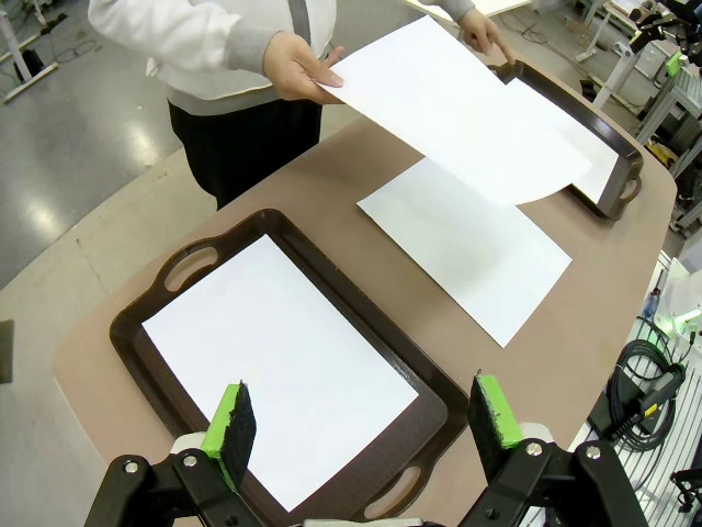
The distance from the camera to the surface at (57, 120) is 179.4 cm.
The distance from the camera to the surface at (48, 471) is 104.7 cm.
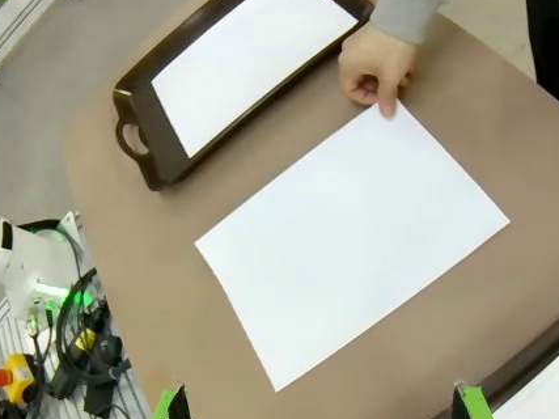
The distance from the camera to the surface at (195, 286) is 57.0 cm.
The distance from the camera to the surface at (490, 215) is 43.3 cm.
